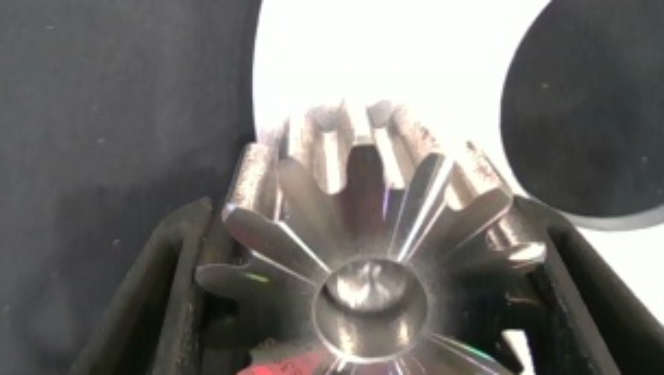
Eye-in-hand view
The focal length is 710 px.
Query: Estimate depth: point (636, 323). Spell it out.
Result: nine centimetres
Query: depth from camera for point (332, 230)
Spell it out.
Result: ten centimetres
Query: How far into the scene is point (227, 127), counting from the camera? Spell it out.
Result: fourteen centimetres
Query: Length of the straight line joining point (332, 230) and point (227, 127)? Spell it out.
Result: five centimetres
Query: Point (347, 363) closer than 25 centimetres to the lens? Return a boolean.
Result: true
